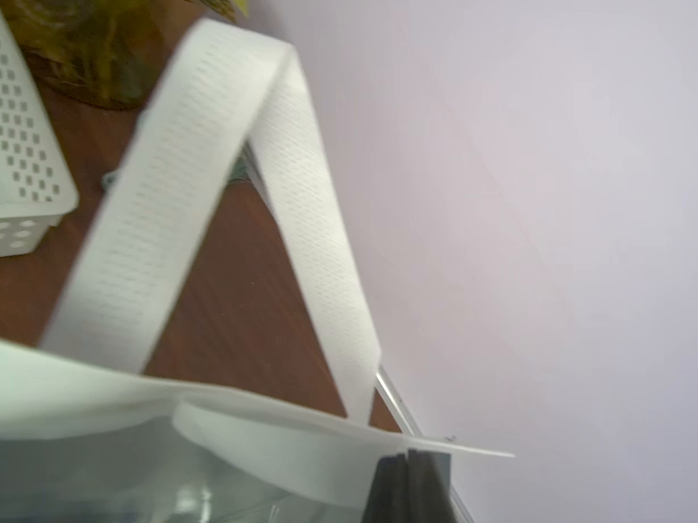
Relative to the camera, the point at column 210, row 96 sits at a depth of 118 millimeters.
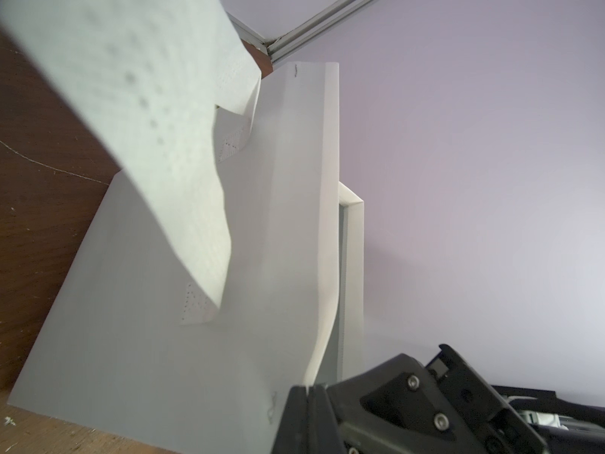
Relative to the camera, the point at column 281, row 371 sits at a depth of 105 millimeters.
